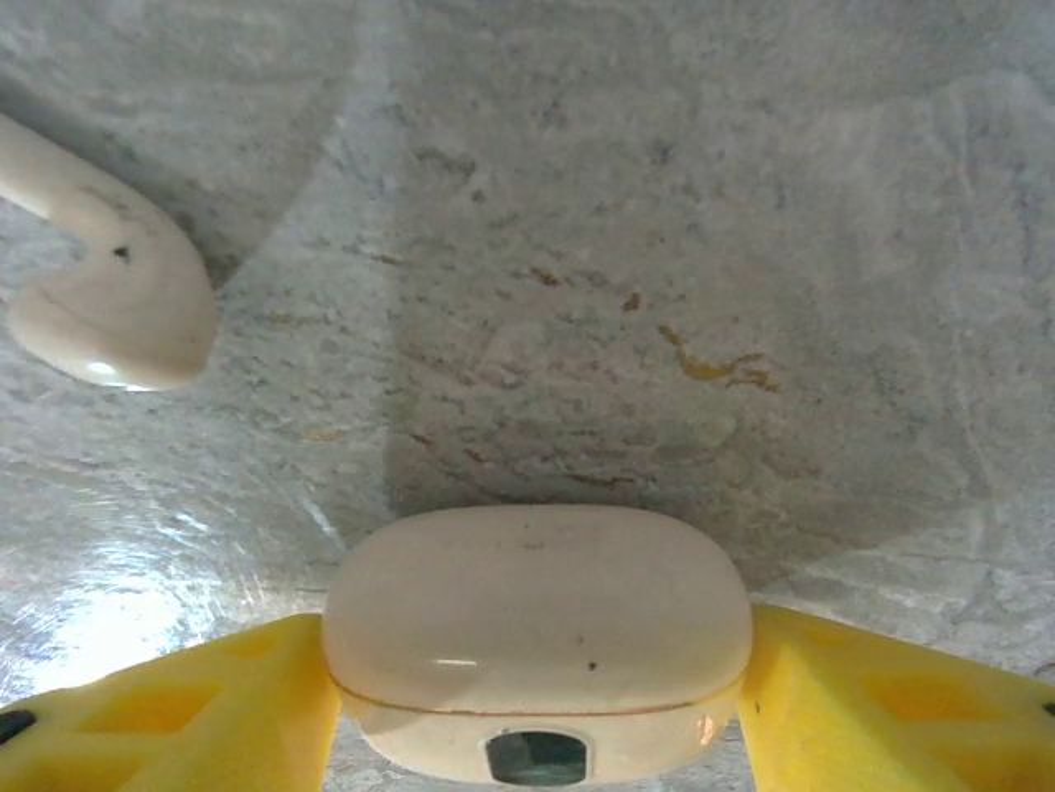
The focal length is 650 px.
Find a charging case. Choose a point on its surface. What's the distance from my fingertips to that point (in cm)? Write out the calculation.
Where the fingertips would meet: pixel (537, 640), depth ≈ 9.4 cm
Charging case: pixel (511, 644), depth ≈ 7.2 cm
Ahead = object depth − fingertip depth = 7.2 − 9.4 = -2.2 cm
Right of the fingertips ≈ -0.3 cm
Down from the fingertips ≈ -0.8 cm
Total distance = √(ahead² + right² + down²) = √((-2.2)² + (-0.3)² + (-0.8)²) = 2.4 cm
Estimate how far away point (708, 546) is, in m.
0.081
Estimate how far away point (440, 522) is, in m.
0.080
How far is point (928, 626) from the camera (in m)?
0.102
